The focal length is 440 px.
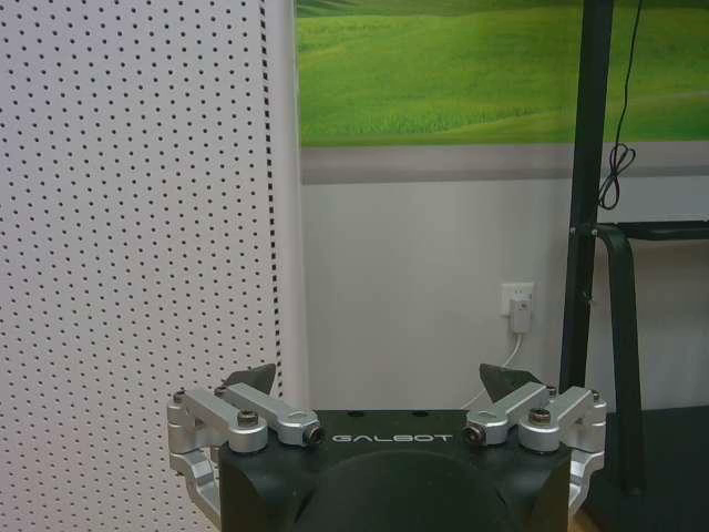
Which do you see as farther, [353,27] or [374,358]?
[374,358]

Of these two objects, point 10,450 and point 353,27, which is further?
point 353,27

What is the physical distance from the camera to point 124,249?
20.26 inches

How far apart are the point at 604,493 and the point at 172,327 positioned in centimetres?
85.3

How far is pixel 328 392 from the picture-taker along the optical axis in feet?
3.712

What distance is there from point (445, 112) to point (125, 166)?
0.753 metres

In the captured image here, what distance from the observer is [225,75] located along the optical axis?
1.609ft

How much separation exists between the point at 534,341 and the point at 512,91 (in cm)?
62.9

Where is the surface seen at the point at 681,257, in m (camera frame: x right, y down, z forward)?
(0.843, -0.038, 1.122)

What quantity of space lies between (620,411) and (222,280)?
2.577ft

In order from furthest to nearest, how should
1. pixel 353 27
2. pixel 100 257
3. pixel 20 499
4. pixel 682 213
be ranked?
pixel 682 213, pixel 353 27, pixel 20 499, pixel 100 257

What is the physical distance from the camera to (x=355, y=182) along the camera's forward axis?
1.039 metres

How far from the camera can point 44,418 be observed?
1.783ft

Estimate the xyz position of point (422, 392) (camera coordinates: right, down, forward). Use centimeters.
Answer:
(17.2, 31.7, 114.5)

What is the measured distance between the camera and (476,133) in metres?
1.036

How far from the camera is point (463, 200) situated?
1062 millimetres

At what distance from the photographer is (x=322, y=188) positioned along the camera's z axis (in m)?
1.037

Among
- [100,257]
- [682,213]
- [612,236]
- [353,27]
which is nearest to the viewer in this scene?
[100,257]

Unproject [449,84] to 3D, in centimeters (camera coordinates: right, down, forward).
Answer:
(21.5, -43.9, 101.3)

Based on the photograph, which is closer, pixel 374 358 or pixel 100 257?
pixel 100 257

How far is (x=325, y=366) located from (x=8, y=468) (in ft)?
2.208

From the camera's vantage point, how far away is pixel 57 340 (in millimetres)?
527

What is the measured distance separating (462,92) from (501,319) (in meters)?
0.568
